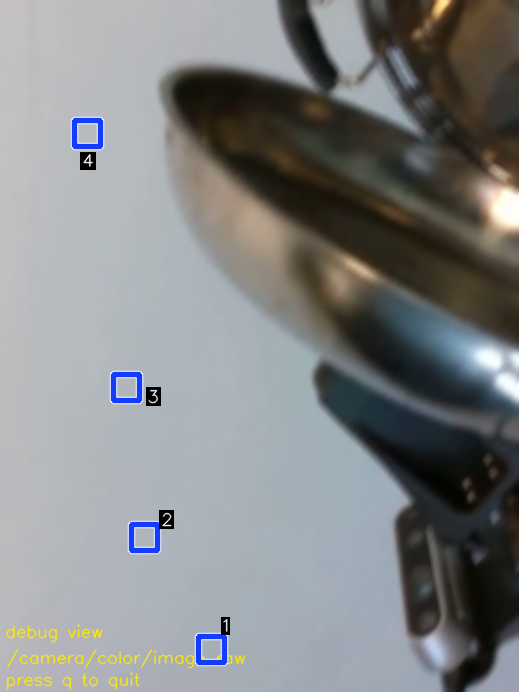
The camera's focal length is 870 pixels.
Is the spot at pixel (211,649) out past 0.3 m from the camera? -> Yep.
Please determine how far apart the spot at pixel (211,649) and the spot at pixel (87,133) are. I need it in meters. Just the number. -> 0.367
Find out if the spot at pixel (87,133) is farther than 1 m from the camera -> Nope.
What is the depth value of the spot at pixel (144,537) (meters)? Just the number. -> 0.604
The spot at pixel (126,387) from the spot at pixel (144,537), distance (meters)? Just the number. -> 0.104
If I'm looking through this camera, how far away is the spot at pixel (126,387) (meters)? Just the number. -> 0.613
